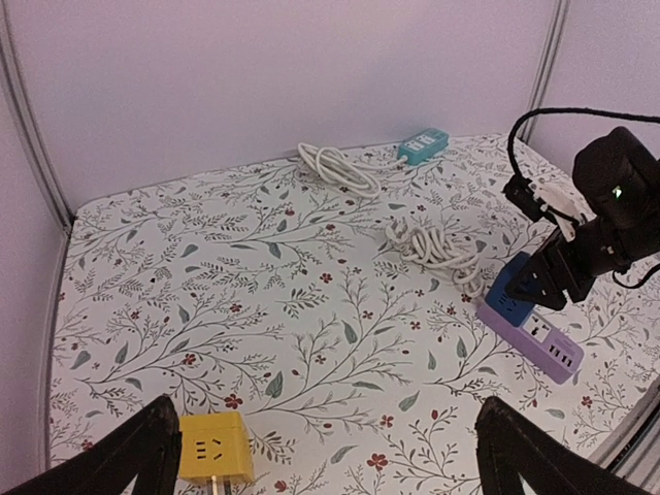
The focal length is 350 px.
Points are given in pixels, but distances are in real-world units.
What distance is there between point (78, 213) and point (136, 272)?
234 millimetres

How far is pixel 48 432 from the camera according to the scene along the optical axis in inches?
10.88

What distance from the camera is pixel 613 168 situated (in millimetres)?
204

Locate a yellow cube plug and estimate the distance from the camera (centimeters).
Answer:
[213,447], 25.3 centimeters

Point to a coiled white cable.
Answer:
(335,165)

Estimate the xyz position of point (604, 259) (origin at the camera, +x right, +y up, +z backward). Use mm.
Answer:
(268, -17, -266)

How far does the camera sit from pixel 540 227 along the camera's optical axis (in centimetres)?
58.6

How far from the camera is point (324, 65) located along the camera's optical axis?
0.60 m

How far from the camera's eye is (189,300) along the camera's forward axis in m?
0.44

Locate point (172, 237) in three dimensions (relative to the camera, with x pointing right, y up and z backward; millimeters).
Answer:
(-243, 6, -519)

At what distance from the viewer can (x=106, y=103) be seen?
1.588 ft

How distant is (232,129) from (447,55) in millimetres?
484

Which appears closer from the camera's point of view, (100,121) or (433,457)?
(433,457)

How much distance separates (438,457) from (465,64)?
77.0 centimetres

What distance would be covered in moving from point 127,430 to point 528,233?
658 mm

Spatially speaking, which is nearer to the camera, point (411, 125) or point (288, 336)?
point (288, 336)

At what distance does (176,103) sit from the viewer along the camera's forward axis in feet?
1.78

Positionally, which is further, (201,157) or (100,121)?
(201,157)

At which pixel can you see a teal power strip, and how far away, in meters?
(423, 144), 0.722 meters

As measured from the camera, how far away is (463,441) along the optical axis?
1.032ft
